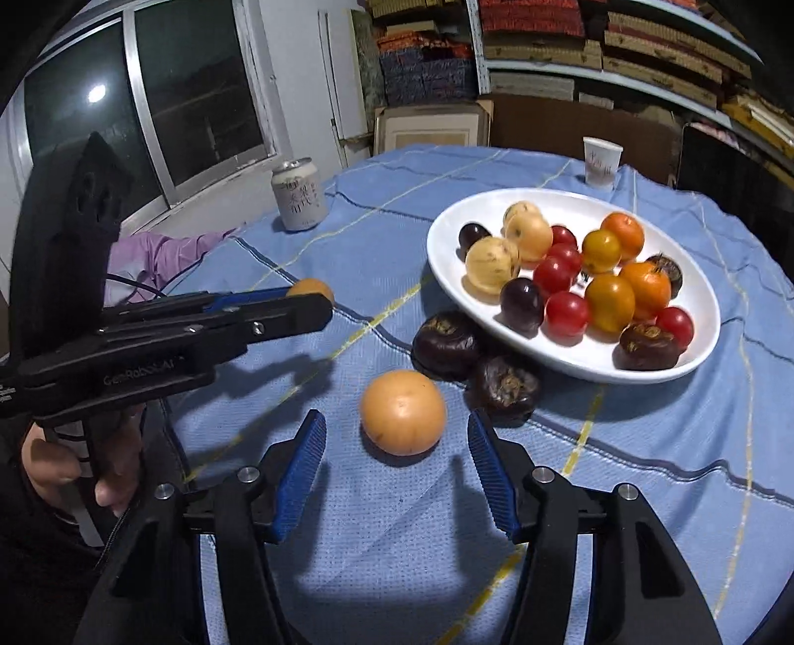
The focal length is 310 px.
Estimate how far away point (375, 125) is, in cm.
138.3
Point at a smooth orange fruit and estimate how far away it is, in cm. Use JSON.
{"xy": [403, 413], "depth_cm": 13.3}
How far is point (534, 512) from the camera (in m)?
0.065
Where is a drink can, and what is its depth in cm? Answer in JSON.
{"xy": [298, 196], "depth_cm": 33.8}
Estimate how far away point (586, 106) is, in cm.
80.4
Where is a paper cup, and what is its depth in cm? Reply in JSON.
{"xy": [602, 161], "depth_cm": 35.6}
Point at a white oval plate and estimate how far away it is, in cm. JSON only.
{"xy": [447, 224], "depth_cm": 25.5}
